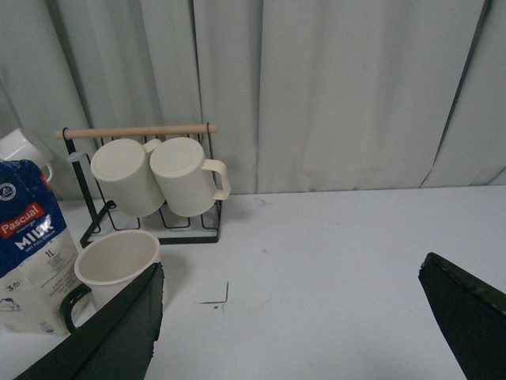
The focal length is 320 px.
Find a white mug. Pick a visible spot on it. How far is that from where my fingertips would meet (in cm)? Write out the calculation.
Where the fingertips would meet: at (278, 264), depth ~ 10.0 cm
White mug: at (116, 257), depth ~ 41.0 cm
Forward = object depth - fingertip depth = 41.0 - 10.0 = 31.0 cm
Right of the fingertips ~ -18.7 cm
Down from the fingertips ~ 6.1 cm
Total distance = sqrt(forward**2 + right**2 + down**2) = sqrt(31.0**2 + (-18.7)**2 + 6.1**2) = 36.7 cm
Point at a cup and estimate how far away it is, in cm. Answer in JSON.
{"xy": [182, 168], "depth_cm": 41.4}
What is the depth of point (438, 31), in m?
0.457
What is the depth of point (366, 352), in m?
0.347
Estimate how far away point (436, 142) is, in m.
0.566
